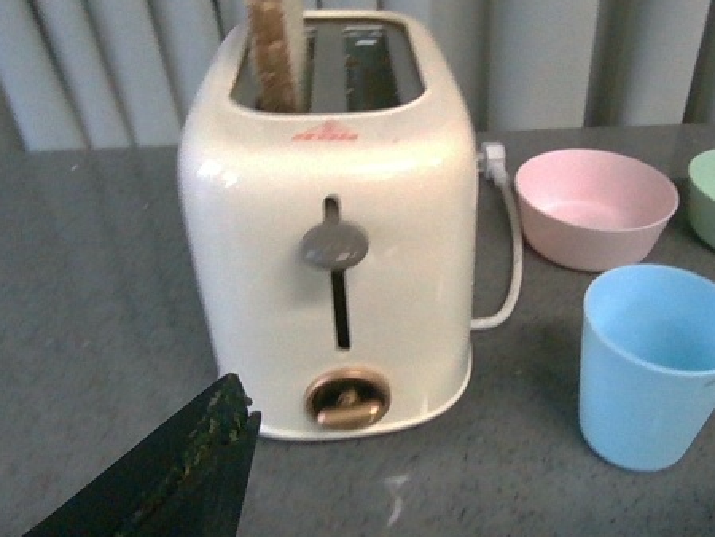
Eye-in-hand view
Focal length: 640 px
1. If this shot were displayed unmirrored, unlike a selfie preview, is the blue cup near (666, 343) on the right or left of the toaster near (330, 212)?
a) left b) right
b
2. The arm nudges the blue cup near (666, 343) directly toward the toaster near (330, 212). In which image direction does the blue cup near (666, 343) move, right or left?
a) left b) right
a
